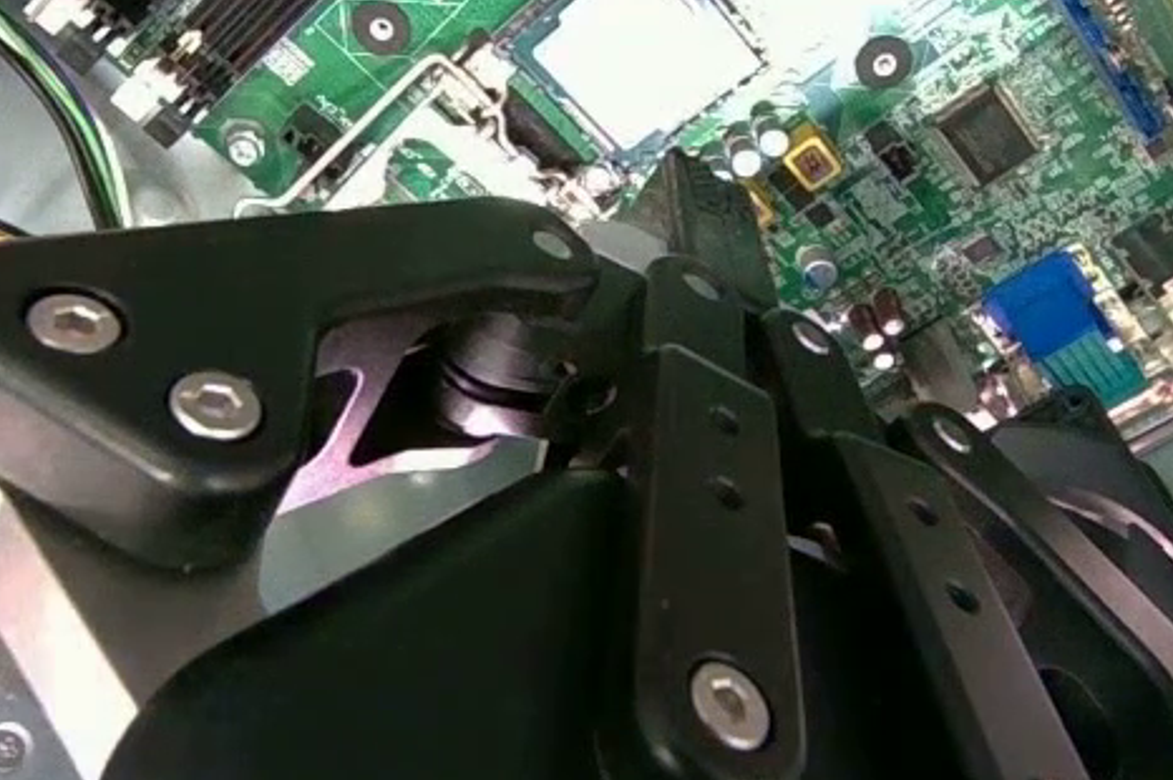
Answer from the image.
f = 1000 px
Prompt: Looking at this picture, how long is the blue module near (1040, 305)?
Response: Looks like 37 millimetres.

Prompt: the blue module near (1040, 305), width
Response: Around 19 millimetres across.

